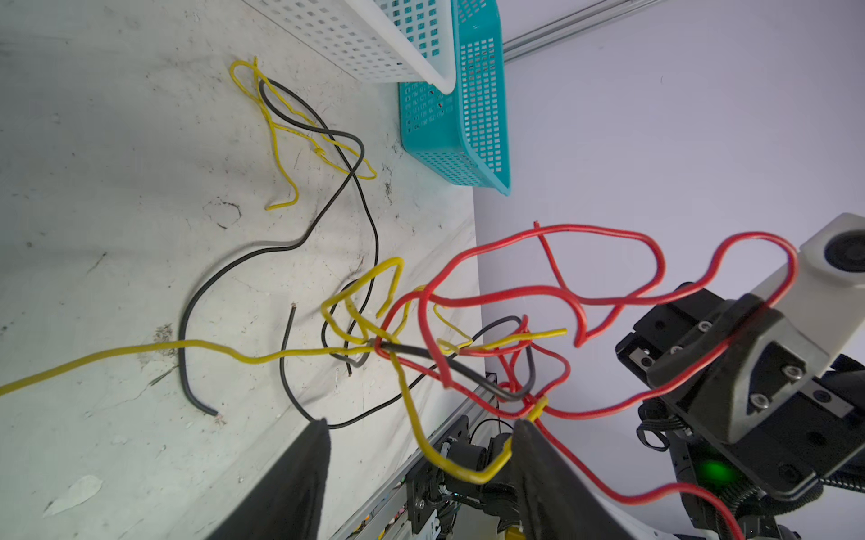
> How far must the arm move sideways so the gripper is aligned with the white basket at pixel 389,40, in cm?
2.3 cm to the left
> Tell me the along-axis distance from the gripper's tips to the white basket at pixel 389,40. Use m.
0.217 m
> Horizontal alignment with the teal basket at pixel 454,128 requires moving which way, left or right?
right
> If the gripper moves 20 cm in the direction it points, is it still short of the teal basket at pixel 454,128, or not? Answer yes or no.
yes
